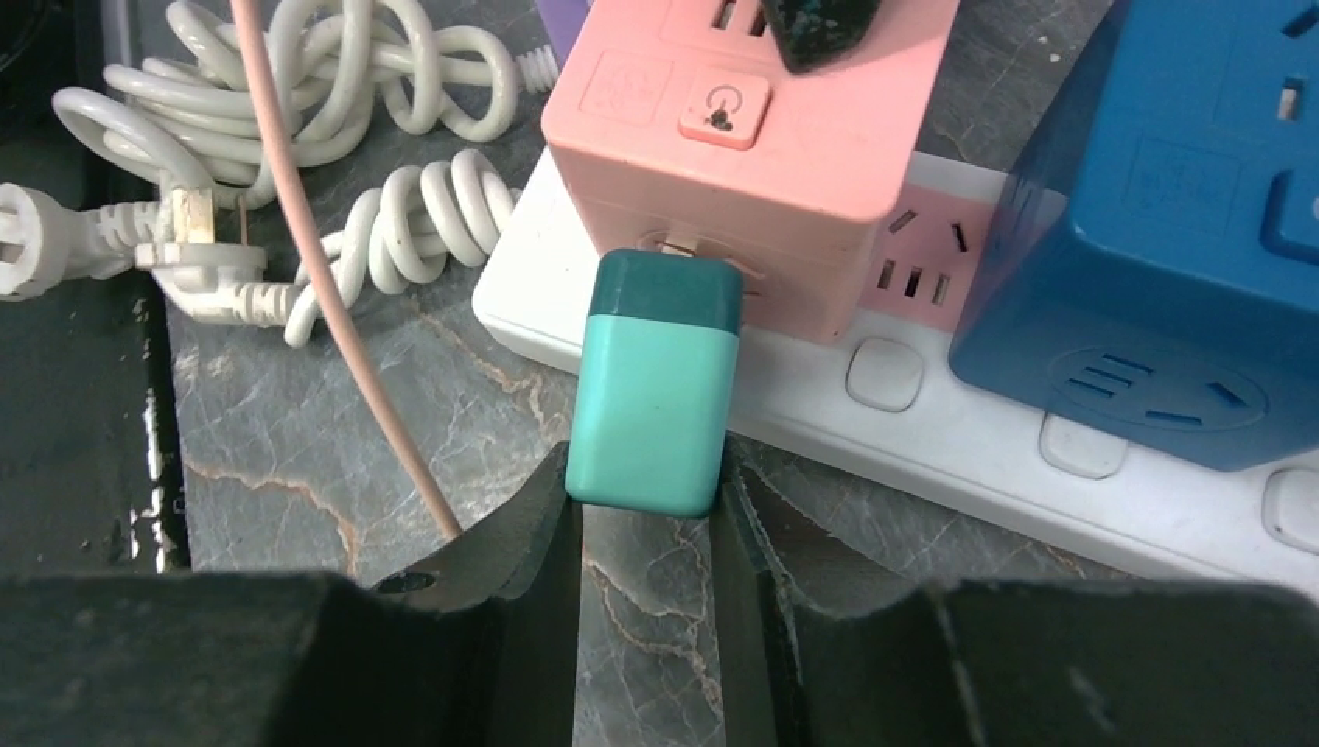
### If a push sent the teal plug at (666, 299) sliding away from the blue cube at (1137, 327), which direction would it head from the camera's viewpoint, left or right?
Left.

### If you walked around to the far side and faced the camera, would the blue cube at (1137, 327) be on your right or left relative to the teal plug at (666, 299)?
Left.

### If the camera pans left, will the long white power strip at (859, 403) drift toward the middle of the frame?
No.

### Moving at the same steady speed straight from the camera, which could the gripper reach last, the blue cube at (1137, 327) or the long white power strip at (859, 403)?
The long white power strip.

